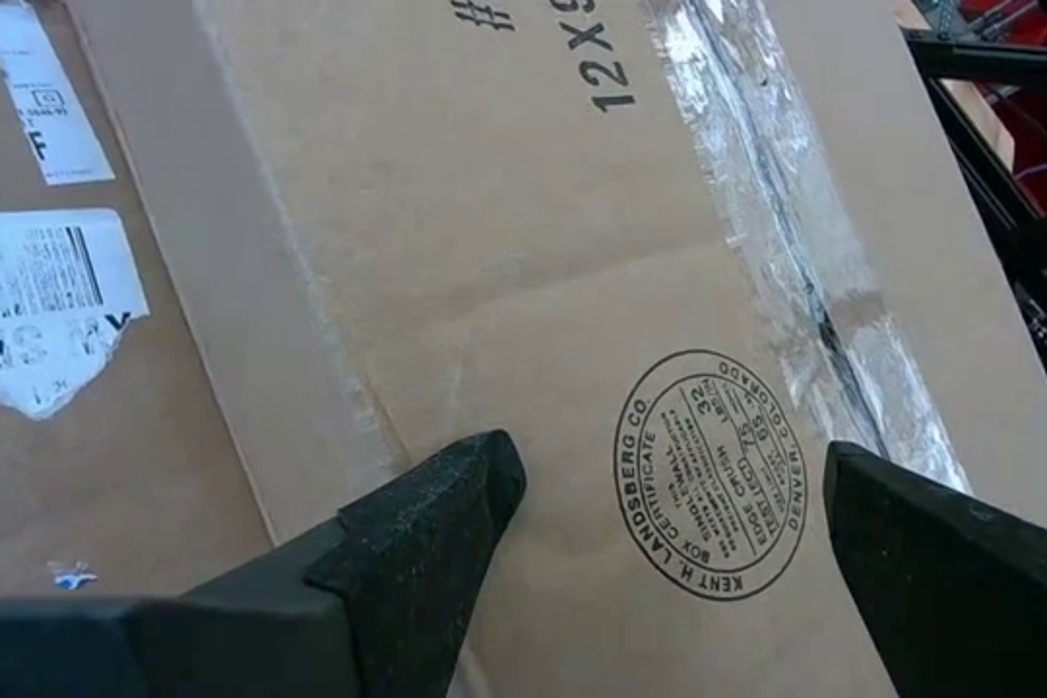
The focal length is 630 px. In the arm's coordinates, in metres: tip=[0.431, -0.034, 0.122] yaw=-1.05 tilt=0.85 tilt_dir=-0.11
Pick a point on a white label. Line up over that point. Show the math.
White label: at (63, 307)
Going straight down, the gripper lands at: (613, 472)
Gap right in the image: about -0.102 m
Gap up in the image: about 0.045 m
Image right, in the arm's axes = (cos(yaw), sin(yaw)) = (cos(-1.05), sin(-1.05)) = (0.498, -0.867)
Image up, in the arm's axes = (-sin(yaw), cos(yaw)) = (0.867, 0.498)
Move = gap right * image right + gap up * image up = -0.102 * (0.498, -0.867) + 0.045 * (0.867, 0.498) = (-0.012, 0.111) m
New position = tip + move = (0.431, -0.034) + (-0.012, 0.111) = (0.419, 0.077) m
Distance to move = sqrt((-0.012)^2 + 0.111^2) = 0.112 m
Lined up before moving (within 0.02 m)? 0.112 >= 0.02, so no
